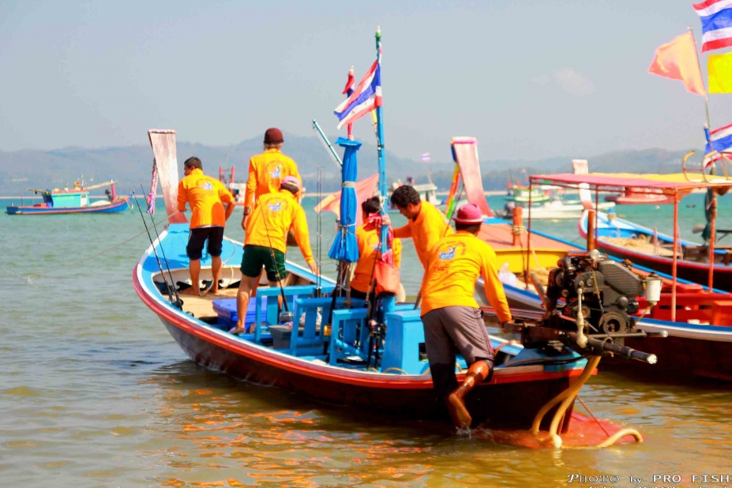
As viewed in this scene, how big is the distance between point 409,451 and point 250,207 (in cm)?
407

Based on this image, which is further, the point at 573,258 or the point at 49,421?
the point at 49,421

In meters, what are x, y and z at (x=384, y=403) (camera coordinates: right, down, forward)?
(0.16, 1.36, 7.35)

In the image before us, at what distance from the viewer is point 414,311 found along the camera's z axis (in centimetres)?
738

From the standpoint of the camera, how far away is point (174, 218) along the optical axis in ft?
38.2

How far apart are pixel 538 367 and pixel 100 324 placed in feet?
30.6

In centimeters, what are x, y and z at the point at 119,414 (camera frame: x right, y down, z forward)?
(-230, 160, 812)

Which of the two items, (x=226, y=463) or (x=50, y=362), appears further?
(x=50, y=362)

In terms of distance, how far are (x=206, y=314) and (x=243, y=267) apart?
5.92 feet

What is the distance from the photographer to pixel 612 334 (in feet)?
19.5

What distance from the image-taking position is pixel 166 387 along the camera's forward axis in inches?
368

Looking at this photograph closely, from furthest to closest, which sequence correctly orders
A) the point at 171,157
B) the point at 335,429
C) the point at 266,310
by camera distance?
the point at 171,157 > the point at 266,310 > the point at 335,429

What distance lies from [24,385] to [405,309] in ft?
14.4

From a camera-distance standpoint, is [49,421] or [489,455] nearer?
[489,455]

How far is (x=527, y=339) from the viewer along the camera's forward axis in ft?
21.2

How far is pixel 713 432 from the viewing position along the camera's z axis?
25.1ft

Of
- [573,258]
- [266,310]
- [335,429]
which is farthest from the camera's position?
[266,310]

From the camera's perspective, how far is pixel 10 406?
8.42 meters

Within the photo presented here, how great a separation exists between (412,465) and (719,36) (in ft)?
21.7

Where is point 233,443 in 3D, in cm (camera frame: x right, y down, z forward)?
(-109, 165, 716)

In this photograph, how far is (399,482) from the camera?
6169 millimetres

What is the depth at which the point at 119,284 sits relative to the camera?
64.0ft

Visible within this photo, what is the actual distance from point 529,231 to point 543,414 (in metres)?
4.34
